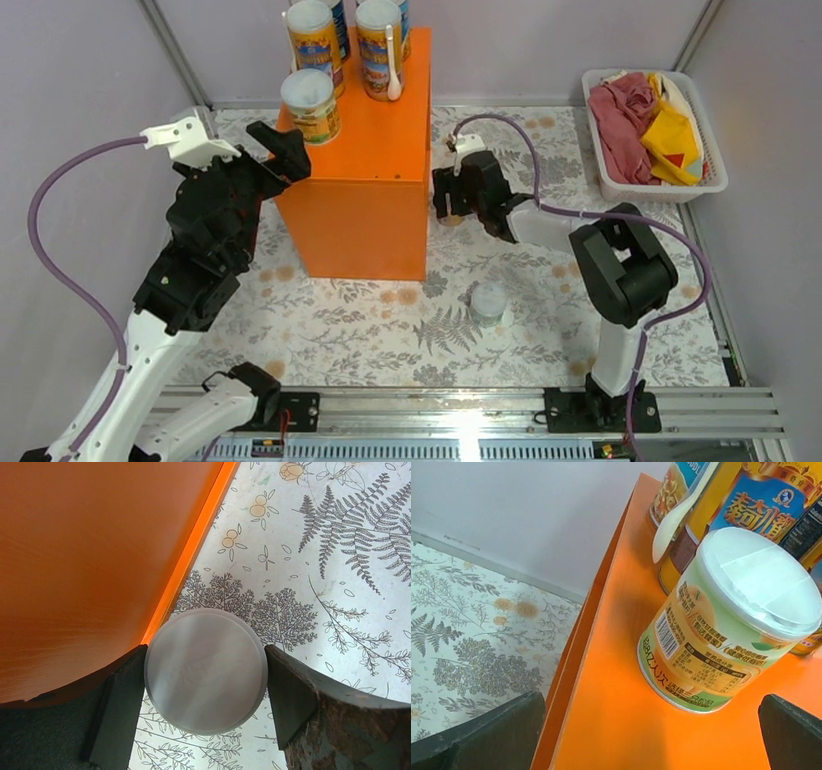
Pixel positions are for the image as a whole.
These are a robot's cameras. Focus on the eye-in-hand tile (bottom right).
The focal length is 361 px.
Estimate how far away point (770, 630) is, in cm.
16.7
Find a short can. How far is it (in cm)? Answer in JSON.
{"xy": [733, 619], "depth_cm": 16.8}
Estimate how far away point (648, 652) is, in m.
0.219
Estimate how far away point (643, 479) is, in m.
0.386
